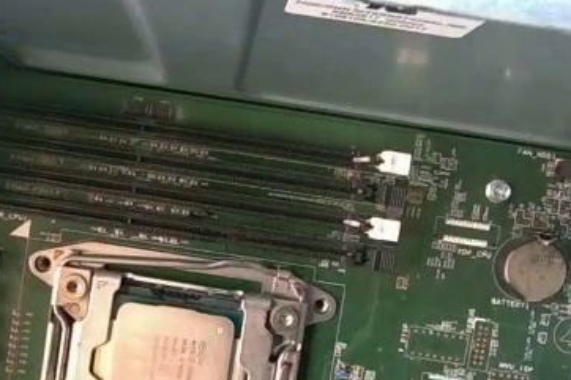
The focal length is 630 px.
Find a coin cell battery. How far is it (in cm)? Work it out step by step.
Pixel: (529, 268)
Endpoints: (494, 268), (568, 268)
Size in the image = 568 - 494 = 74 px
Real size: about 2.4 cm
Distance = focal length * real size / size in the image = 630 * 2.4 / 74 = 20.4 cm
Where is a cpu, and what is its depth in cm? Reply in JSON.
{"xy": [164, 368], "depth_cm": 20.5}
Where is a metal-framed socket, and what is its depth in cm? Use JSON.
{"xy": [68, 349], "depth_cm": 20.9}
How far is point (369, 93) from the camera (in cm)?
16.7
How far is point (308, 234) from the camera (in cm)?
20.9
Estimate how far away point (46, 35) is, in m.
0.169
